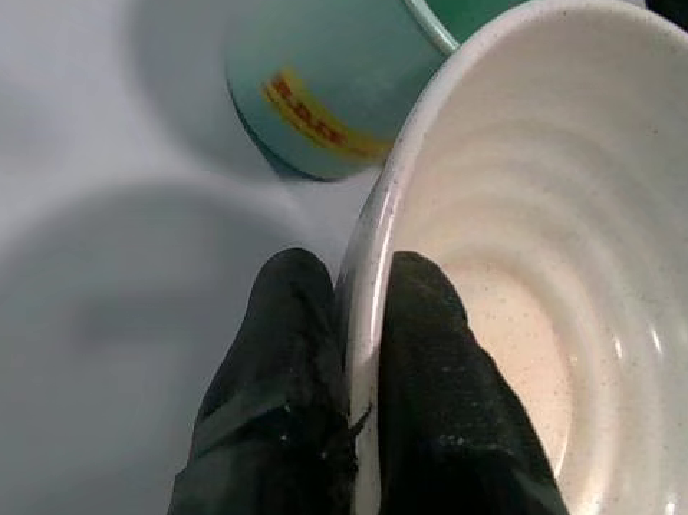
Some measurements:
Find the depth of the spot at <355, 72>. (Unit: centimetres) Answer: I'd estimate 15 centimetres.
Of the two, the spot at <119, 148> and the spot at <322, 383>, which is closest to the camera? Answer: The spot at <322, 383>, by the look of it.
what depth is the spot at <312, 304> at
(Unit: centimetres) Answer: About 7 centimetres.
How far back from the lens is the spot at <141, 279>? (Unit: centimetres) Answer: Approximately 15 centimetres.
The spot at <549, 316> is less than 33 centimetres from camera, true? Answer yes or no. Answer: Yes.
